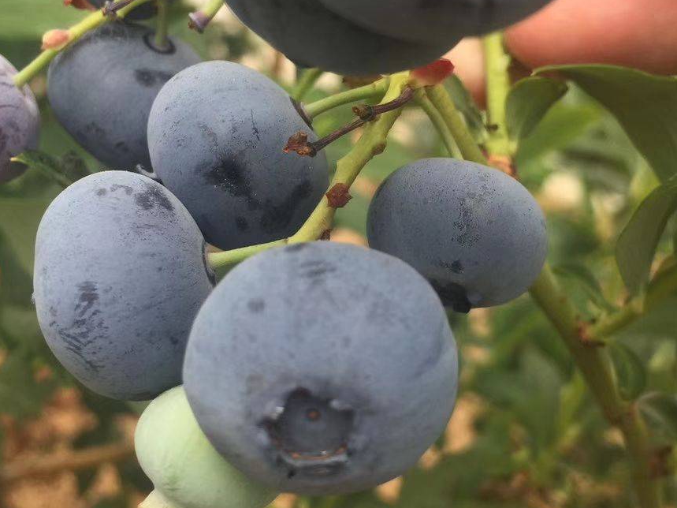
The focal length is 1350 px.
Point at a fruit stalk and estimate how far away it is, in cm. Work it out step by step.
Position in the image: (337, 181)
Edge pixels: (215, 269), (410, 73)
Apparent span = sqrt((410 - 215)^2 + (269 - 73)^2) = 276 px
Real span: about 1.8 cm
Depth = focal length * real span / apparent span = 1350 * 1.8 / 276 = 8.8 cm
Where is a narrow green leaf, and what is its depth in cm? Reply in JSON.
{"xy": [655, 114], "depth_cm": 11.9}
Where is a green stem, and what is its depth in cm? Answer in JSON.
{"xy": [610, 410], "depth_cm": 12.4}
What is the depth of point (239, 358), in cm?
7.8
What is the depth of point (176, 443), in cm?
8.5
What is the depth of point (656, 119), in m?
0.119
